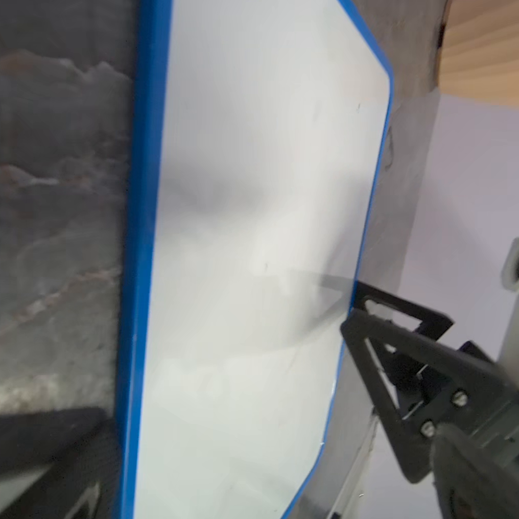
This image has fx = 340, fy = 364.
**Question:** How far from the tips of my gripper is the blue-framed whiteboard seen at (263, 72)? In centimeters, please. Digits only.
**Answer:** 11.1

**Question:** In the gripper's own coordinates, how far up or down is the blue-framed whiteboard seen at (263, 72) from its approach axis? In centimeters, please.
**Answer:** up by 8.6

